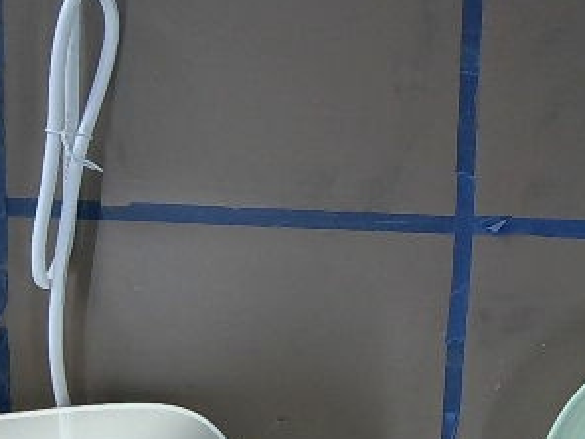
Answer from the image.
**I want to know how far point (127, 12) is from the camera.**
48.9 centimetres

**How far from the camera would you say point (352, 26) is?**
47.3 centimetres

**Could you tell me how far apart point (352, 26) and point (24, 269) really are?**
21.6 centimetres

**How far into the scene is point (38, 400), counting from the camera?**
51.2 centimetres

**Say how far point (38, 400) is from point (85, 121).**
15.4 centimetres

